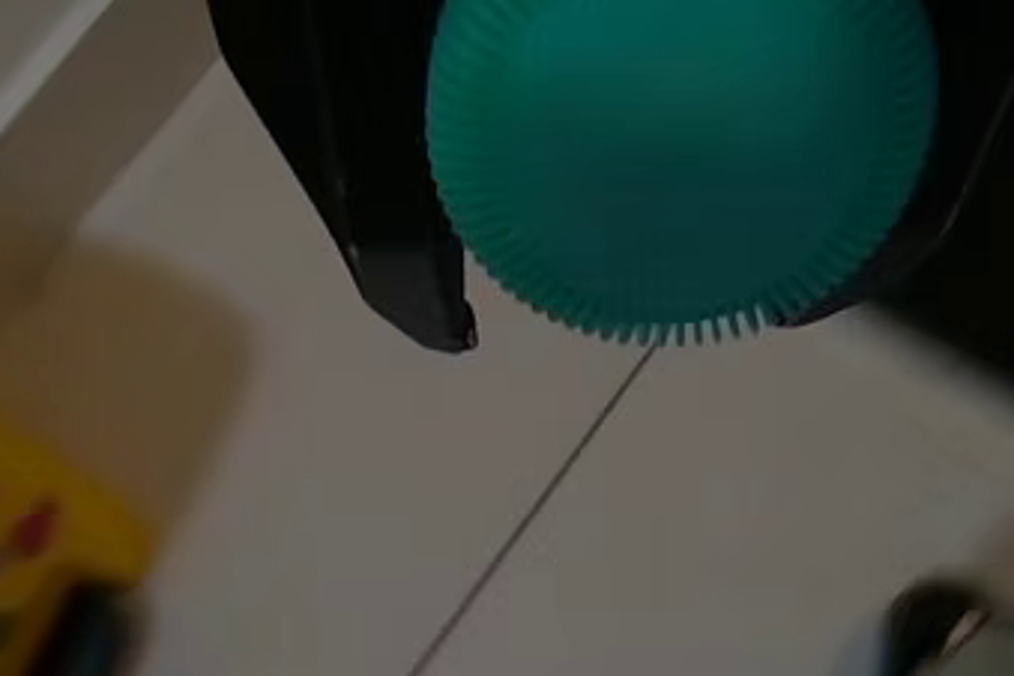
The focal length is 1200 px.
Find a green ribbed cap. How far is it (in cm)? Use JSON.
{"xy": [680, 61], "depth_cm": 6.5}
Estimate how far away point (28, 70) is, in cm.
54.8
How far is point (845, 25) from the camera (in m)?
0.064
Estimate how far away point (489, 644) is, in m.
0.589
